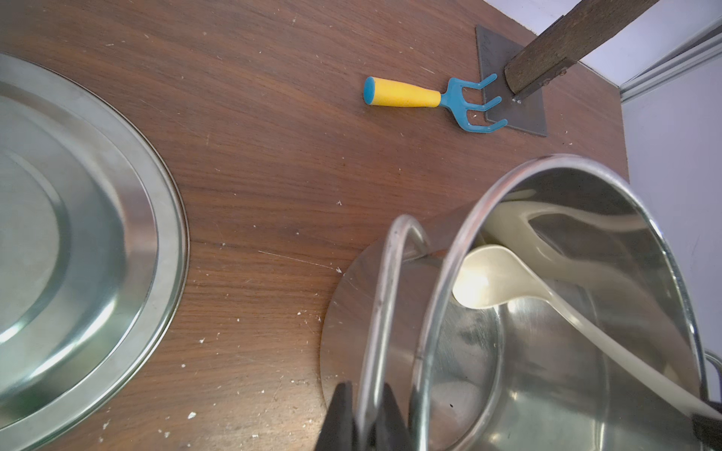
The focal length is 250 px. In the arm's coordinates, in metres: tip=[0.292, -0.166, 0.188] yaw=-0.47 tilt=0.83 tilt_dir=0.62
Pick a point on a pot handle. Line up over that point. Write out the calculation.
Pot handle: at (376, 312)
Spot straight below the gripper: (282, 336)
Error right in the picture: about -0.002 m
Error up in the picture: about 0.024 m
Picture right, in the arm's axes = (cos(yaw), sin(yaw)) = (cos(-0.47), sin(-0.47)) = (0.892, -0.453)
Picture up, in the arm's axes = (-sin(yaw), cos(yaw)) = (0.453, 0.892)
Move = error right * picture right + error up * picture up = -0.002 * (0.892, -0.453) + 0.024 * (0.453, 0.892) = (0.009, 0.022) m
Goal = tip + move = (0.292, -0.166) + (0.009, 0.022) = (0.301, -0.144) m
Distance to move = sqrt(0.009^2 + 0.022^2) = 0.024 m
Lined up before moving (within 0.02 m)? 0.024 >= 0.02, so no
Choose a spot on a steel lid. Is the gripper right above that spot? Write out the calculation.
Steel lid: at (117, 233)
Spot straight below the gripper: (282, 336)
Error right in the picture: about -0.128 m
Error up in the picture: about 0.076 m
Picture right, in the arm's axes = (cos(yaw), sin(yaw)) = (cos(-0.47), sin(-0.47)) = (0.892, -0.453)
Picture up, in the arm's axes = (-sin(yaw), cos(yaw)) = (0.453, 0.892)
Move = error right * picture right + error up * picture up = -0.128 * (0.892, -0.453) + 0.076 * (0.453, 0.892) = (-0.080, 0.126) m
Goal = tip + move = (0.292, -0.166) + (-0.080, 0.126) = (0.212, -0.040) m
Distance to move = sqrt((-0.080)^2 + 0.126^2) = 0.149 m
Lined up (within 0.02 m)? 0.149 >= 0.02, so no
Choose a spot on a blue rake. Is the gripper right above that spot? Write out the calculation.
Blue rake: at (429, 100)
Spot straight below the gripper: (282, 336)
Error right in the picture: about 0.159 m
Error up in the picture: about 0.268 m
Picture right, in the arm's axes = (cos(yaw), sin(yaw)) = (cos(-0.47), sin(-0.47)) = (0.892, -0.453)
Picture up, in the arm's axes = (-sin(yaw), cos(yaw)) = (0.453, 0.892)
Move = error right * picture right + error up * picture up = 0.159 * (0.892, -0.453) + 0.268 * (0.453, 0.892) = (0.263, 0.167) m
Goal = tip + move = (0.292, -0.166) + (0.263, 0.167) = (0.555, 0.001) m
Distance to move = sqrt(0.263^2 + 0.167^2) = 0.312 m
Lined up (within 0.02 m)? 0.312 >= 0.02, so no
